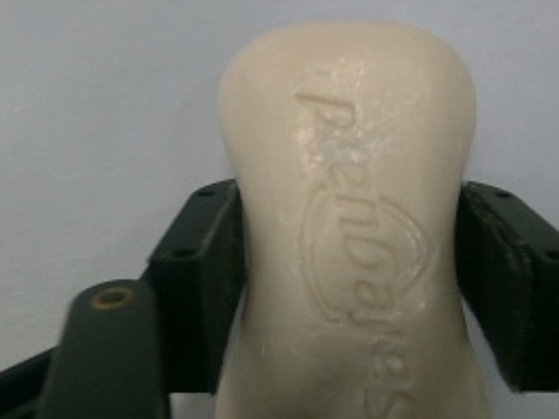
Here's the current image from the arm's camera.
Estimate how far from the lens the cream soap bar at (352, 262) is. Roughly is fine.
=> 0.08 meters
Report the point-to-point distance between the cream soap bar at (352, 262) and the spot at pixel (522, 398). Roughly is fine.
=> 0.06 meters
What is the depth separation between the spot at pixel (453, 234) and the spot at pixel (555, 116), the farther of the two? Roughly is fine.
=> 0.02 meters
